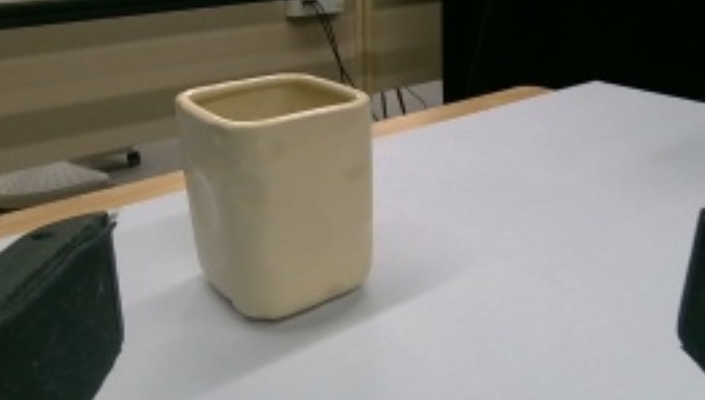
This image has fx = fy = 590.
From the camera, how far is the point at x=438, y=58, in cm? Answer in a sentence. -> Looking through the camera, the point at x=438, y=58 is about 198.4 centimeters away.
what depth is the point at x=322, y=341 at
Measure in cm. Answer in a sentence. -> The z-distance from the camera to the point at x=322, y=341 is 28.5 centimeters.
What depth does the camera see the point at x=347, y=50 at, in cm? Answer in a sentence. -> The camera is separated from the point at x=347, y=50 by 176.3 centimeters.
Do you think the point at x=414, y=236 or the point at x=112, y=195 is closer to the camera? Answer in a sentence. -> From the camera's viewpoint, the closer of the point at x=414, y=236 and the point at x=112, y=195 is the point at x=414, y=236.
